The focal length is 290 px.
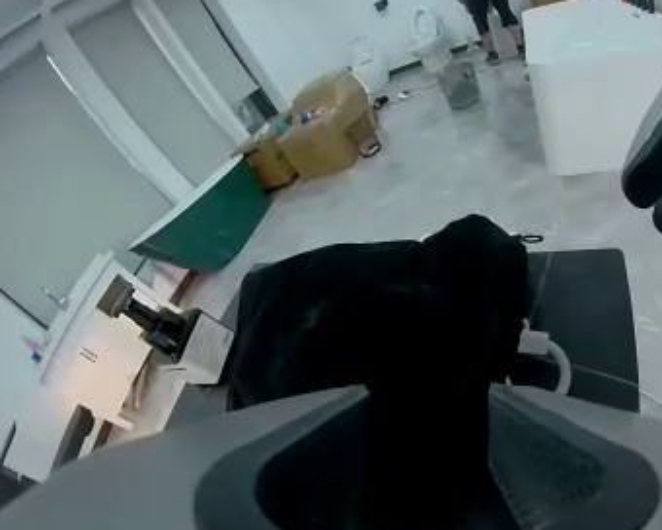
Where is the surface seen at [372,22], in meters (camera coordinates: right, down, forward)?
(0.367, -3.374, 3.376)

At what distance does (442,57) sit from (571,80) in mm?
2968

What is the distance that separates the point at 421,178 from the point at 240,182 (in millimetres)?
1638

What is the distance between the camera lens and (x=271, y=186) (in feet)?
9.787

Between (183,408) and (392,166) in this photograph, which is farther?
(392,166)

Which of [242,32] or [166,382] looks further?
[242,32]

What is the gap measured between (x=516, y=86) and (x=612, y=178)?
1.457 m

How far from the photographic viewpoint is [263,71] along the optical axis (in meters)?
3.335

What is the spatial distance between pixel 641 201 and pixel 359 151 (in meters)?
2.491

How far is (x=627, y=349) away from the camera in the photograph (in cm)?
12.5

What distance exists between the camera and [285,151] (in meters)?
2.595

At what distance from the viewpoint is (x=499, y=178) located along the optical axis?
1.329 meters

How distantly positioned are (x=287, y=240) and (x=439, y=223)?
1.197 metres

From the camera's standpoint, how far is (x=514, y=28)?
6.609ft

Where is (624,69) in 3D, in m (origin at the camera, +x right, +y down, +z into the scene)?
(1.021, -0.739, 0.588)

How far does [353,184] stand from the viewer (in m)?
2.203

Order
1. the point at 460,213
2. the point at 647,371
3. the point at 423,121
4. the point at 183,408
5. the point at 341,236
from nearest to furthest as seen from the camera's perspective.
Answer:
the point at 183,408, the point at 647,371, the point at 460,213, the point at 341,236, the point at 423,121

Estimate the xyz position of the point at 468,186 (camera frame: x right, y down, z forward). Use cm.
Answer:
(72.8, -43.2, 143.9)

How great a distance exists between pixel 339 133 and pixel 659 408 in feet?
8.243

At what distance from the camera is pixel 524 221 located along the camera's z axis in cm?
107.9

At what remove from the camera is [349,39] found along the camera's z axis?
147.06 inches

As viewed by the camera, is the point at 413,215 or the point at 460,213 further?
the point at 413,215

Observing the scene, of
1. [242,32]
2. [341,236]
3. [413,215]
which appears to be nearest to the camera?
[413,215]
